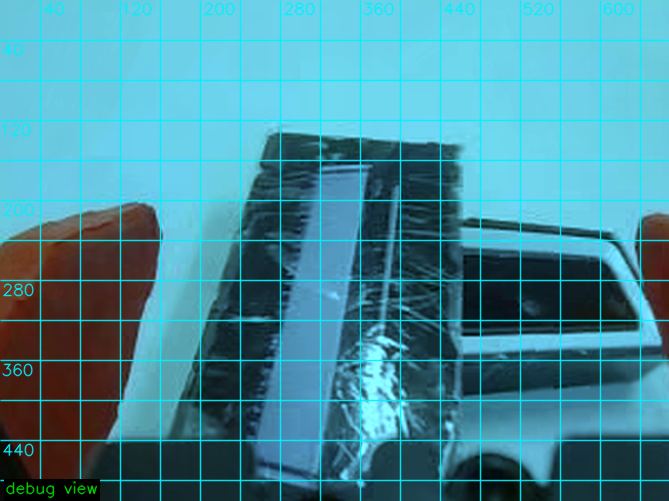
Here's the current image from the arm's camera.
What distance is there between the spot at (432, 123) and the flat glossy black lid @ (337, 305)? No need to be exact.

161 millimetres

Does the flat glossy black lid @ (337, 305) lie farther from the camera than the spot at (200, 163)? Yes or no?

no

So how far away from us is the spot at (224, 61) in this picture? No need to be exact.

254 millimetres

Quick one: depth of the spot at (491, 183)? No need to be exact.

285 millimetres

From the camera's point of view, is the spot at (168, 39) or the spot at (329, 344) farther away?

the spot at (168, 39)

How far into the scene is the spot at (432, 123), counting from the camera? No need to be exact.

292 millimetres

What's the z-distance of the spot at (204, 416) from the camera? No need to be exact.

132 millimetres

